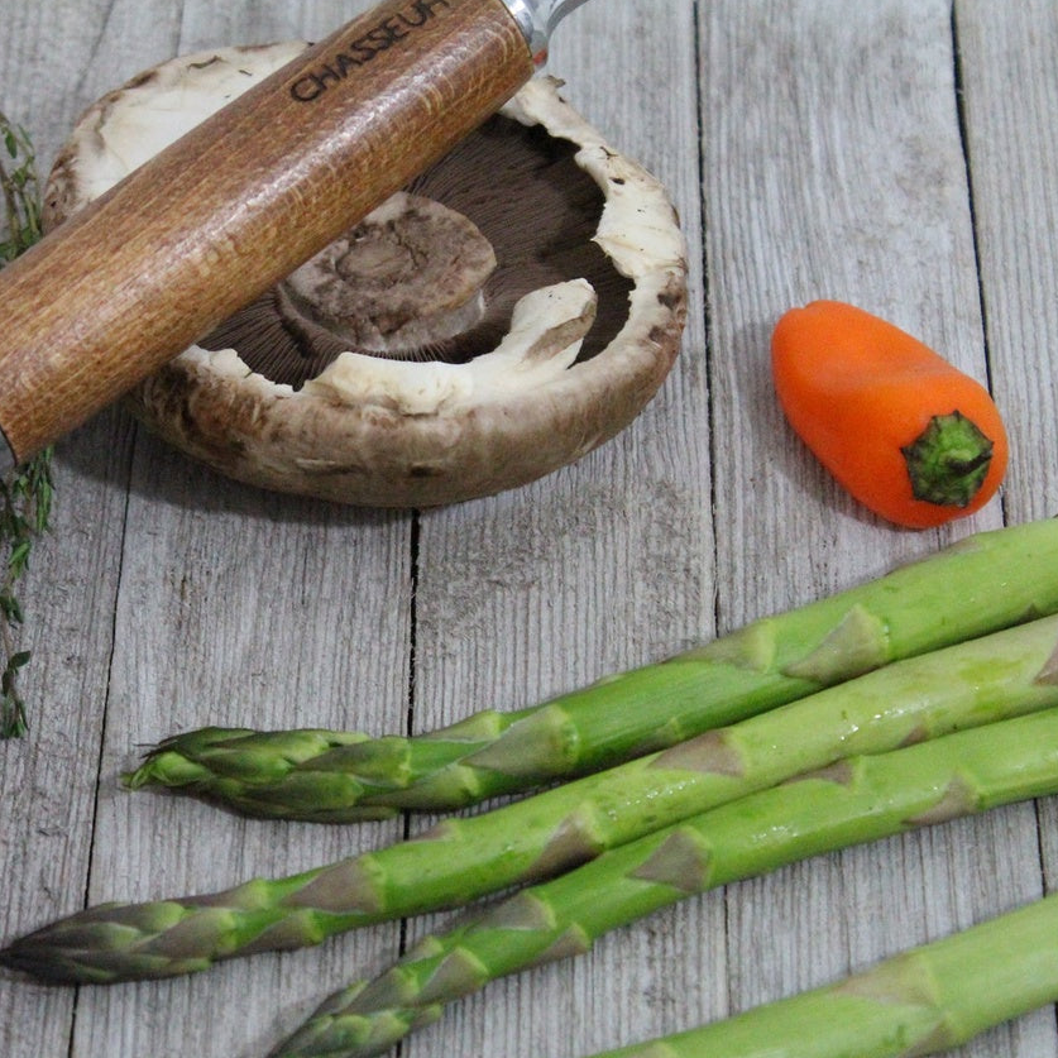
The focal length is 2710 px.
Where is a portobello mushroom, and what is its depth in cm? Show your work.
Location: (416, 307)
Edges: (44, 223), (681, 329)
Span in pixels = √((681 − 44)² + (329 − 223)²) = 646 px
True span ≈ 10.8 cm
Depth = focal length × true span / span in pixels = 2710 × 10.8 / 646 = 45.3 cm
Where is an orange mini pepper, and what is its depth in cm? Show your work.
Location: (887, 413)
Edges: (779, 320), (986, 501)
Span in pixels = √((986 − 779)² + (501 − 320)²) = 275 px
True span ≈ 4.6 cm
Depth = focal length × true span / span in pixels = 2710 × 4.6 / 275 = 45.3 cm
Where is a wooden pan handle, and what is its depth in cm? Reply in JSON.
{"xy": [233, 209], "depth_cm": 41.7}
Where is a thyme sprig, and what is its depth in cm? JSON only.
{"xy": [33, 478], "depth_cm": 45.9}
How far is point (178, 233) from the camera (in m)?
0.415
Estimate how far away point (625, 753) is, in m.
0.430
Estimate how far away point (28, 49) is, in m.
0.545
